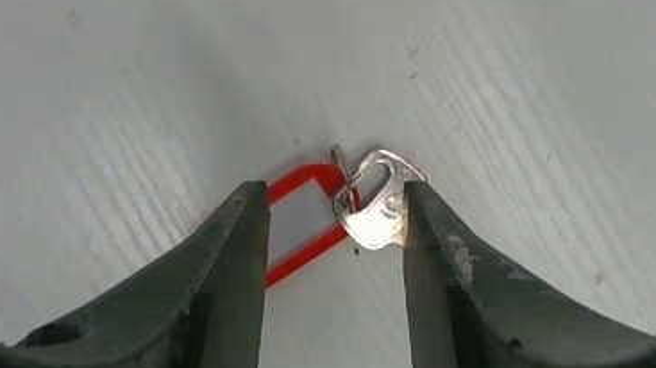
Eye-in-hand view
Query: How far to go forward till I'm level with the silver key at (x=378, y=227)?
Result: 0.011 meters
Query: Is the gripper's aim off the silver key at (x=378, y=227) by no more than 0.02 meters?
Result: No
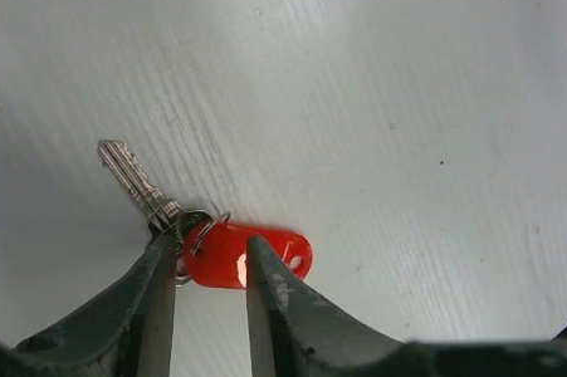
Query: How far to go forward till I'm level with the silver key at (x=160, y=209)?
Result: 0.009 meters
